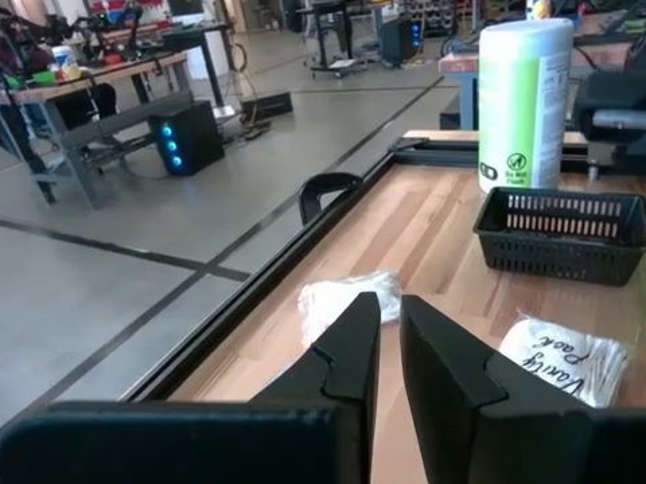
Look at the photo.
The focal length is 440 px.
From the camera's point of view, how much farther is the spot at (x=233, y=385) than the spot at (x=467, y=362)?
313 millimetres

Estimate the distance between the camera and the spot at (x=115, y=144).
3699 millimetres

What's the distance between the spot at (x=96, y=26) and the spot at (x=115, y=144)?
883 millimetres

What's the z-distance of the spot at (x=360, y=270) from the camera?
496 millimetres

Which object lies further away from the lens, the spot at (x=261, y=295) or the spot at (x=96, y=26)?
the spot at (x=96, y=26)

